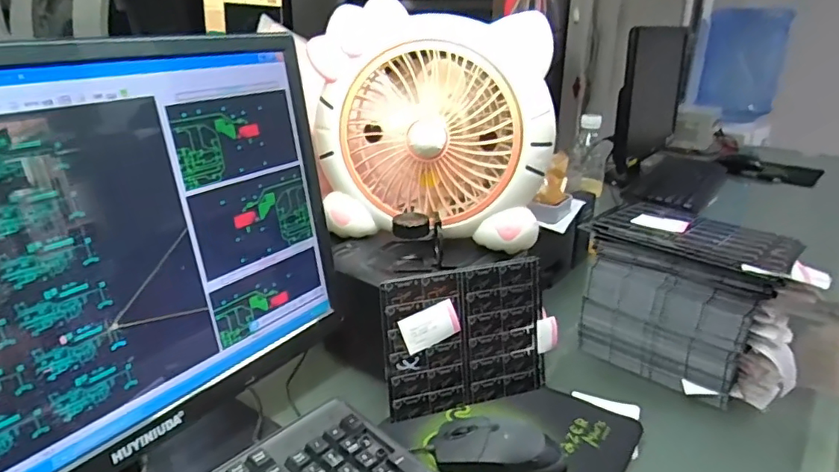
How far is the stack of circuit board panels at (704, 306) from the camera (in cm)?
61.7
